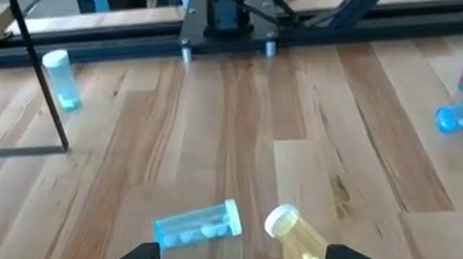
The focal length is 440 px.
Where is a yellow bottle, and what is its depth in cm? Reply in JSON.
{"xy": [287, 227], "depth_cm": 31.4}
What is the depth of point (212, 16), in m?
0.559
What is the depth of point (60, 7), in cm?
324.1
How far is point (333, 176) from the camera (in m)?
0.373
